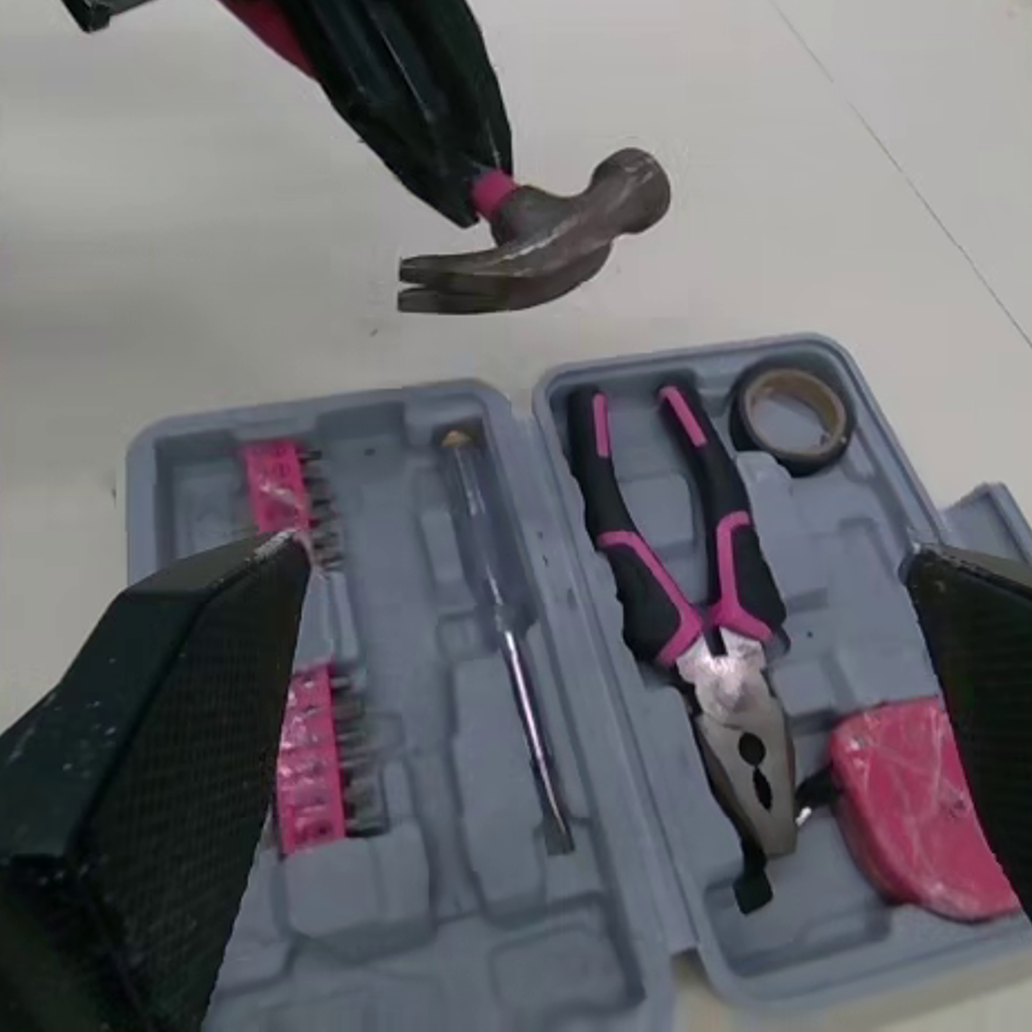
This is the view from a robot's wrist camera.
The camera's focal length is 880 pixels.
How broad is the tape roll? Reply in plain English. In reality, the tape roll is 4.1 centimeters wide.
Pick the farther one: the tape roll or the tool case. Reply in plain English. Of the tape roll and the tool case, the camera is farther from the tape roll.
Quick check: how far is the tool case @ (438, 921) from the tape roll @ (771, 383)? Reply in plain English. As the crow flies, the tool case @ (438, 921) to the tape roll @ (771, 383) is 20.3 centimeters.
